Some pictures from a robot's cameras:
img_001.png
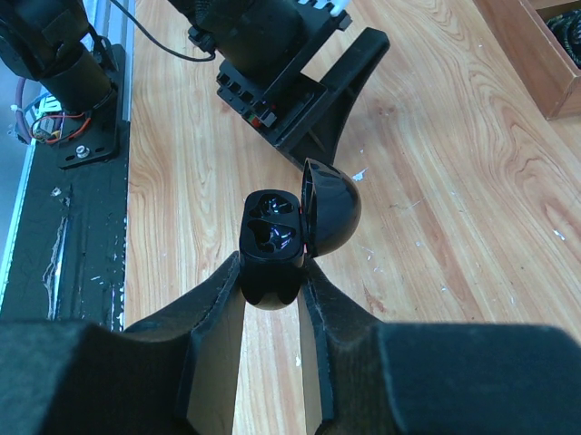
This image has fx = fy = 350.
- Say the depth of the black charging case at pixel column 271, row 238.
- That's 12 cm.
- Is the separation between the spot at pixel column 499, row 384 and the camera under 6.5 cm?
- Yep
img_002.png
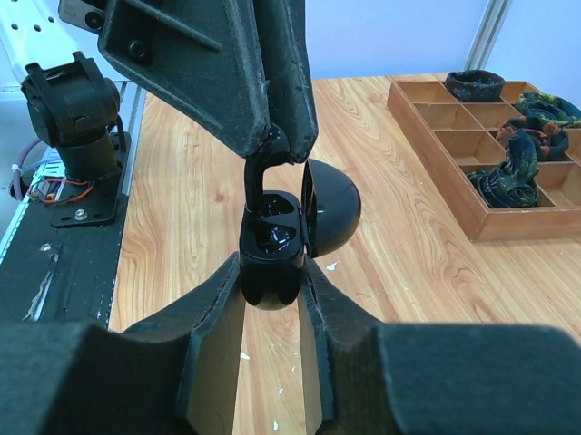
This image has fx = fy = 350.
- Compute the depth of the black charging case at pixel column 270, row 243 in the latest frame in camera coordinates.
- Close to 11 cm.
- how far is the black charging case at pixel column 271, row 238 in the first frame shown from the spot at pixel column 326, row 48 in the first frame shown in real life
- roughly 36 cm
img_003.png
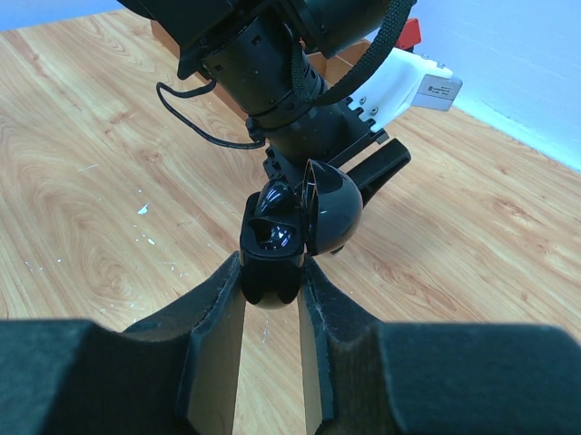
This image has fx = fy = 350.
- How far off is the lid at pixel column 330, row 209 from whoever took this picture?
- Close to 10 cm.
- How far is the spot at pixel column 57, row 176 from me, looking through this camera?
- Approximately 38 cm.
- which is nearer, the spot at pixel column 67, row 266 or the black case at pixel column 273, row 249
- Looks like the black case at pixel column 273, row 249.
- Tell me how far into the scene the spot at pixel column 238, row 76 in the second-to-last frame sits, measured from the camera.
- Around 10 cm.
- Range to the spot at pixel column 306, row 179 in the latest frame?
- Approximately 13 cm.
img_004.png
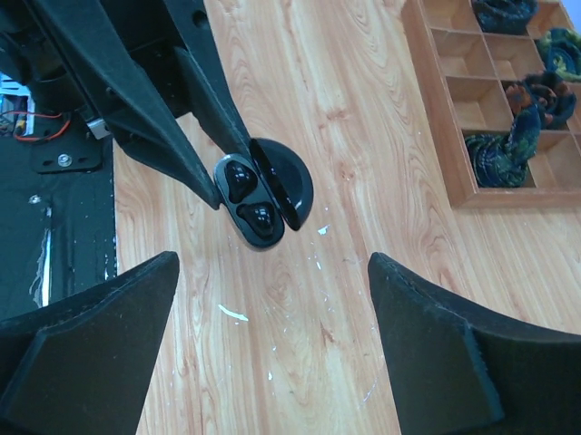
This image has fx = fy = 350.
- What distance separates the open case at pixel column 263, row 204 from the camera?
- It's 16 cm away.
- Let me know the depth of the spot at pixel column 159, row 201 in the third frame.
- About 37 cm.
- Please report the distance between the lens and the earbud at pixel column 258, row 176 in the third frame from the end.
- 11 cm or so.
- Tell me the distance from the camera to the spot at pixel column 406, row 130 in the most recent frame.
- Approximately 49 cm.
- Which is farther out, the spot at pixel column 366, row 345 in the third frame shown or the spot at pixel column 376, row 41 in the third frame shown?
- I think the spot at pixel column 376, row 41 in the third frame shown.
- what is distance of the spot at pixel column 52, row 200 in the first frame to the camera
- That's 37 cm.
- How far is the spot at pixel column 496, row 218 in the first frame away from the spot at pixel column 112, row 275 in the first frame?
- Approximately 33 cm.
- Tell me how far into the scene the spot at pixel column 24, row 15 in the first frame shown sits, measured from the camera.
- The spot at pixel column 24, row 15 in the first frame shown sits about 31 cm away.
